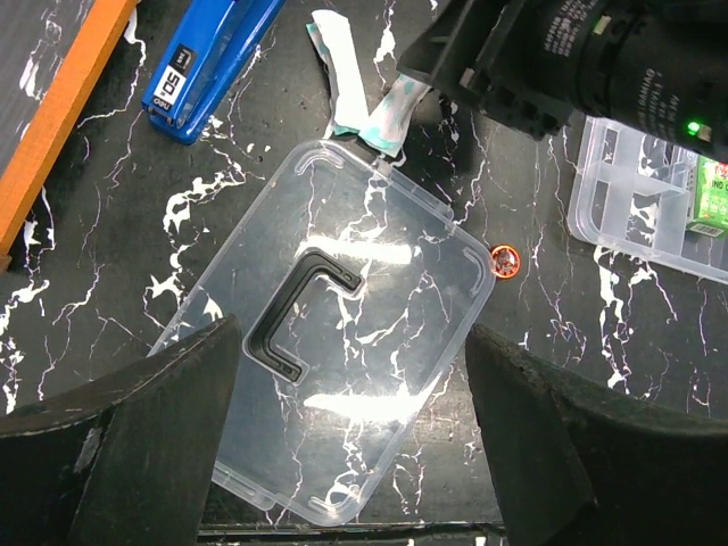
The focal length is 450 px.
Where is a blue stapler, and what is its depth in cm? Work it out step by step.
Pixel: (216, 39)
Edge pixels: (174, 35), (237, 75)
Apparent span = sqrt((237 - 174)^2 + (75 - 35)^2) = 75 px
Actual span: about 4.8 cm
Distance from the camera = focal length * actual span / apparent span = 450 * 4.8 / 75 = 28.8 cm
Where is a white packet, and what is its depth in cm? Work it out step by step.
Pixel: (388, 124)
Edge pixels: (378, 105), (409, 121)
Apparent span = sqrt((409 - 378)^2 + (121 - 105)^2) = 35 px
Actual span: about 2.6 cm
Distance from the camera = focal length * actual span / apparent span = 450 * 2.6 / 35 = 33.4 cm
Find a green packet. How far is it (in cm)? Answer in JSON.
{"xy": [709, 184], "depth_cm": 34.0}
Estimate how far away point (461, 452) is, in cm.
31.9
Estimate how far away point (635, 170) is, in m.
0.349
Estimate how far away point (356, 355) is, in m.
0.311
